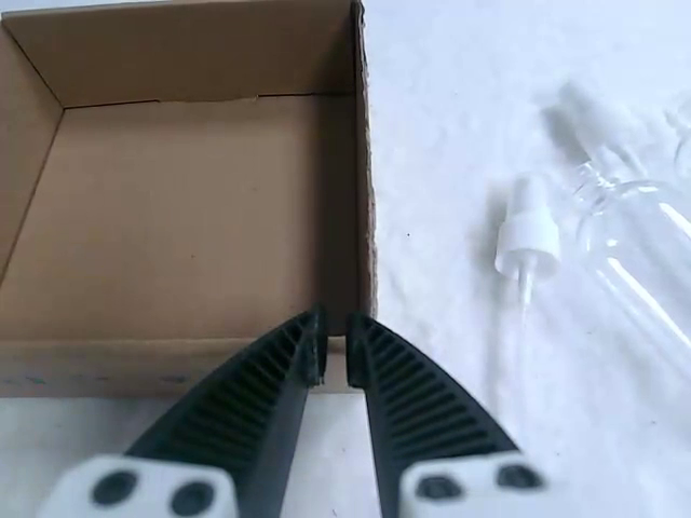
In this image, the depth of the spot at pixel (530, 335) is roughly 19.4cm.
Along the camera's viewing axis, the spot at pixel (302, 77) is 25.0cm out.
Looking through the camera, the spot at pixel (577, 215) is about 21.6cm away.
